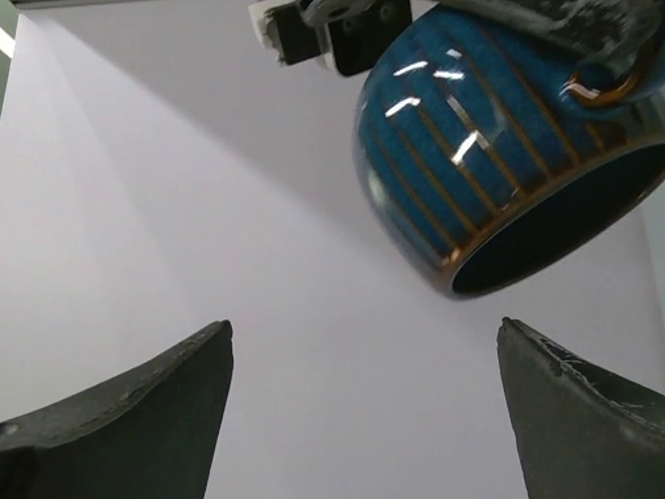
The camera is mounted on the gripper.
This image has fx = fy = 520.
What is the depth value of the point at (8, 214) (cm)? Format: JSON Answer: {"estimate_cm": 78}
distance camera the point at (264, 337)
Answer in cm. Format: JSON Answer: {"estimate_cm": 67}
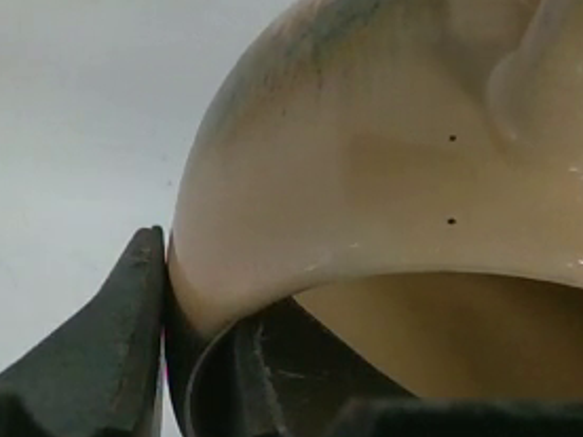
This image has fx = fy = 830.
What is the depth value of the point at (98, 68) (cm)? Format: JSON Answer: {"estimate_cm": 39}
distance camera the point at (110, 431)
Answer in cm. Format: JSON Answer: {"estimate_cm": 6}
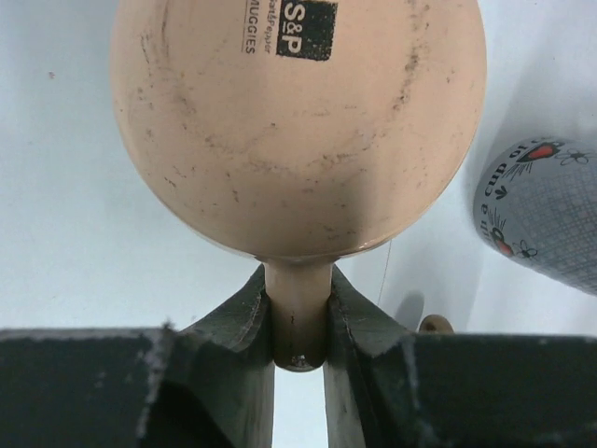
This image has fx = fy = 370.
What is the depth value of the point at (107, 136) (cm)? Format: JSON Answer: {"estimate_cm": 16}
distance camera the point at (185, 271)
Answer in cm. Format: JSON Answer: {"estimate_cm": 18}
